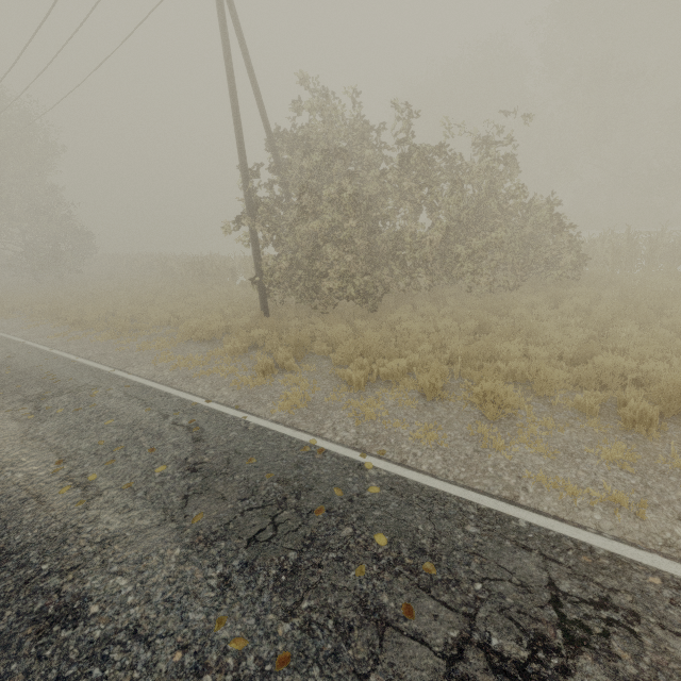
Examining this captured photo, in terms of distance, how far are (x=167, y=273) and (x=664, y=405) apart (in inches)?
1085

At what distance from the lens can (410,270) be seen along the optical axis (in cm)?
1168

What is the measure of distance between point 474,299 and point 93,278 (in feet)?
107

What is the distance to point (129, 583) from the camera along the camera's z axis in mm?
3500

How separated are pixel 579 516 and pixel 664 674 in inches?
60.9

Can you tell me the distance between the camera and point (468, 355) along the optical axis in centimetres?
802

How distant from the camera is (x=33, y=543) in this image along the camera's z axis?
4.09 meters

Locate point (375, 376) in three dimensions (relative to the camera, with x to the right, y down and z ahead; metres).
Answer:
(0.76, 0.78, 7.45)

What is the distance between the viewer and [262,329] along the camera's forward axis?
1061 centimetres

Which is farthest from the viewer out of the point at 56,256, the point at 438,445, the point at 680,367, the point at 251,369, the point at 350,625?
the point at 56,256

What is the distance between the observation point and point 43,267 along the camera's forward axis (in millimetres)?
26266

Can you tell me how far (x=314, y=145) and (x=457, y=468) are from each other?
37.6 ft

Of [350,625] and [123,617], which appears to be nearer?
[350,625]

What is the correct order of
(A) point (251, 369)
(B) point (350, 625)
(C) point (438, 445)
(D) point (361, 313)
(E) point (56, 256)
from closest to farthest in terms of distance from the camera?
(B) point (350, 625) < (C) point (438, 445) < (A) point (251, 369) < (D) point (361, 313) < (E) point (56, 256)

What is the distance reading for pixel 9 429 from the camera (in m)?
6.71

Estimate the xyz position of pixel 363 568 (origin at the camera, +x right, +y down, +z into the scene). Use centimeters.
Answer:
(23, 229, 341)

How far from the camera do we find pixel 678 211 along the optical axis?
101 feet

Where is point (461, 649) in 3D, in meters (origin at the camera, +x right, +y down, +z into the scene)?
(0.97, 2.48, 2.73)

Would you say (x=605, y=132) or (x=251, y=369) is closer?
(x=251, y=369)

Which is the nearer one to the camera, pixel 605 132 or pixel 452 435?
pixel 452 435

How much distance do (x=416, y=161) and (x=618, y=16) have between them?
28472 millimetres

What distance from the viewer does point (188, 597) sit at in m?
3.31
